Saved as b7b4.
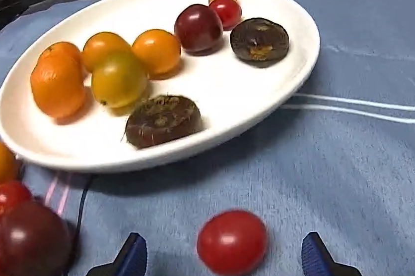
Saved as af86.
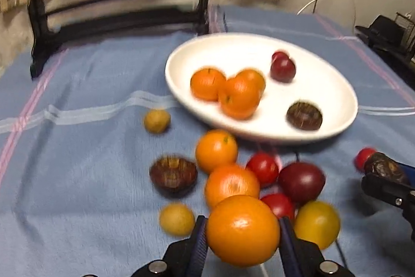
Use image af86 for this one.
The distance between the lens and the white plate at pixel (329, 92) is 13 inches.
